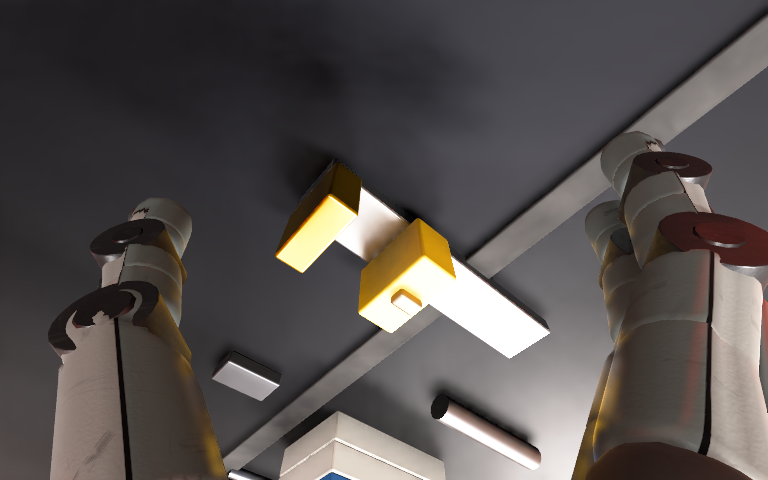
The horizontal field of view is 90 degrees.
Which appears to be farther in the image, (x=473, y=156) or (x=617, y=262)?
(x=473, y=156)

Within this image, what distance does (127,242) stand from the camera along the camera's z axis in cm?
10.3

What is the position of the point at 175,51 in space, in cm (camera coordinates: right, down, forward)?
(-10.3, -9.3, 19.2)

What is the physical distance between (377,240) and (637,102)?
160 millimetres

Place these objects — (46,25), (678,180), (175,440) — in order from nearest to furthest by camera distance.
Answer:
(175,440) < (678,180) < (46,25)

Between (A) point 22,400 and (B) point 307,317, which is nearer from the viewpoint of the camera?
(B) point 307,317

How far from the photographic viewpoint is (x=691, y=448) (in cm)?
4.0

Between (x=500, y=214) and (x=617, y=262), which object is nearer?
(x=617, y=262)

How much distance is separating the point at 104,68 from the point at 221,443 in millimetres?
351

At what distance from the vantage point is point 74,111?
0.684ft

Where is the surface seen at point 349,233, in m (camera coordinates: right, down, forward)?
(-0.021, -0.004, 0.236)

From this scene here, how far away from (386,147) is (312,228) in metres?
0.067

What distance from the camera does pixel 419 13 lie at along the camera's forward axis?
0.601ft

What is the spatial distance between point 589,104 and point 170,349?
0.221 metres

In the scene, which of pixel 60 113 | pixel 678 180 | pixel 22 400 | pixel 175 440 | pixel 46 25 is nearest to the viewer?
pixel 175 440

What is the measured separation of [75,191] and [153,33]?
113mm

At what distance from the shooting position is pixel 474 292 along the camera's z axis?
0.263 m

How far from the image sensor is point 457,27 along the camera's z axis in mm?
186

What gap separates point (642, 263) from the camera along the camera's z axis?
0.081 meters

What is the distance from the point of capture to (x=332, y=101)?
0.206 metres

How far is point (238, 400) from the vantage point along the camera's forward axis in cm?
35.1

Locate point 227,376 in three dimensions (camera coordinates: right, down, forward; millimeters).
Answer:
(-126, 110, 313)

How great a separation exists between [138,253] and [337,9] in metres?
0.146
